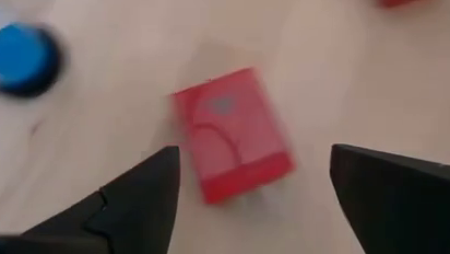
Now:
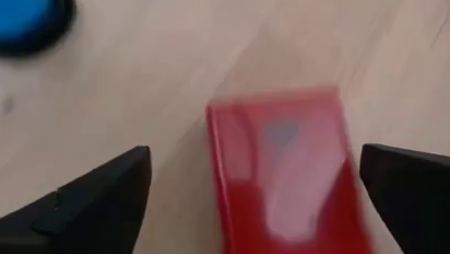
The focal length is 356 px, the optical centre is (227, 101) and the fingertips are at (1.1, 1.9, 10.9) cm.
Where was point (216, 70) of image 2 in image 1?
[174, 73]
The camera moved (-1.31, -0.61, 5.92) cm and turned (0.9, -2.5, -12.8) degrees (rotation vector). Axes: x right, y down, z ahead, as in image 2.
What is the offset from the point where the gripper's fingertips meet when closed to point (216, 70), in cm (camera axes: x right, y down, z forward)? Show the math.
In image 1: (174, 73)
Lens distortion: small
Without the rotation = (174, 73) rotated by (-0.9, 2.5, 12.8) degrees = (197, 69)
Parallax in x = 197 − 216 = -19 px
Pixels from centre = 197 − 227 = -30 px
Depth = (focal length × move right − pixels from centre × move ahead) ÷ parallax = (356 × (-1.31) − (-30) × 5.92) ÷ (-19) = (-466.36 − (-177.6)) ÷ (-19) = -288.76 ÷ (-19) = 15.2 cm
Right of the camera = (x − centre x) × depth ÷ focal length = (216 − 227) × 15.2 ÷ 356 = -0.5 cm
Down from the camera = (y − centre y) × depth ÷ focal length = (70 − 101) × 15.2 ÷ 356 = -1.3 cm
Offset = (right, down, depth) − fingertips = (-0.5, -1.3, 15.2) − (1.1, 1.9, 10.9) = (-1.6, -3.2, 4.3) cm
Between the fingers? no
